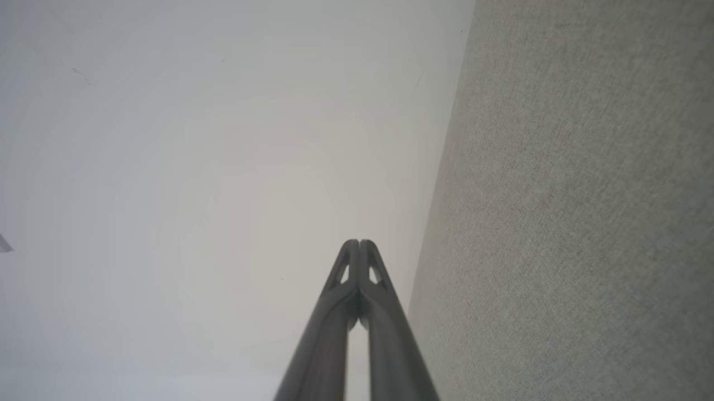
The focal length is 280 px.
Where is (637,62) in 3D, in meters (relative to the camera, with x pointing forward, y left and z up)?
(0.114, -0.123, 0.060)

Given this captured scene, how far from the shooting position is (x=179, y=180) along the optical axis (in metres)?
0.54

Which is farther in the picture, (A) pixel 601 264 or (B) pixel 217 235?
(B) pixel 217 235

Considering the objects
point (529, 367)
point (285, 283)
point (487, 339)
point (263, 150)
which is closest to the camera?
point (529, 367)

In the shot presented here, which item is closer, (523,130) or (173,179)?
(523,130)

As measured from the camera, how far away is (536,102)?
7.07 inches

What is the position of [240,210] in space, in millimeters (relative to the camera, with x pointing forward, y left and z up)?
(573, 241, -23)

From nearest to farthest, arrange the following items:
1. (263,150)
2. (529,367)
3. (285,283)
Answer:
(529,367) < (263,150) < (285,283)

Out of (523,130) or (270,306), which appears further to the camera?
(270,306)

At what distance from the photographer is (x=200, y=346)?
72.3 cm

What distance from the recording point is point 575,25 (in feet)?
0.48

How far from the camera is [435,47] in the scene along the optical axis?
1.549 ft

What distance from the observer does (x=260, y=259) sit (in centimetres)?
62.3

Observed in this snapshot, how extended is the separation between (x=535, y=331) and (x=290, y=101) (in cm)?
46.8

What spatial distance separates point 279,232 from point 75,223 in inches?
16.58

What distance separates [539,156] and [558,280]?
78 mm

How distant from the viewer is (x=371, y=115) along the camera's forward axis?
50.6cm

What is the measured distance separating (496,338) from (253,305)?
0.60 metres

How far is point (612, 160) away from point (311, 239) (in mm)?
536

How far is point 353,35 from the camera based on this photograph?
458 mm

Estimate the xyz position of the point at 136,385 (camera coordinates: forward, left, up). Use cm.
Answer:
(75.4, 62.6, -53.1)

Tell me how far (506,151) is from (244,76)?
0.44 meters

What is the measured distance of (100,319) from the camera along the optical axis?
65.1 centimetres
